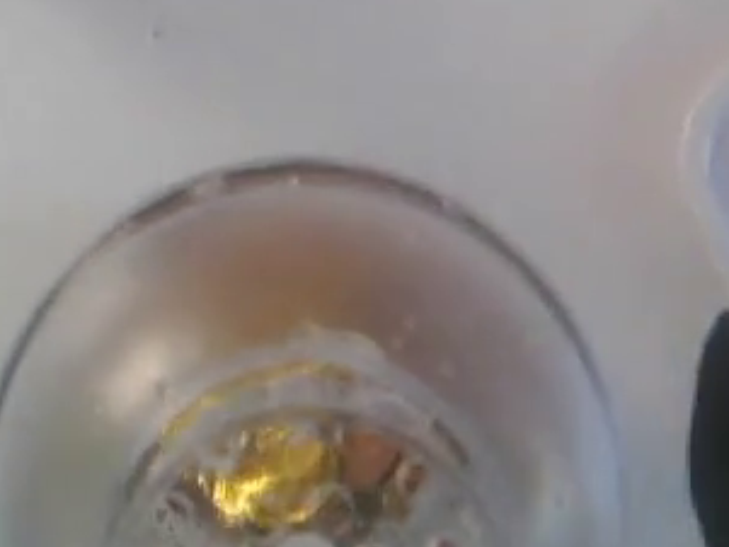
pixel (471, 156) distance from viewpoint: 308 mm
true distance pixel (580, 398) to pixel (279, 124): 102 mm
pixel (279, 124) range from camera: 304 mm
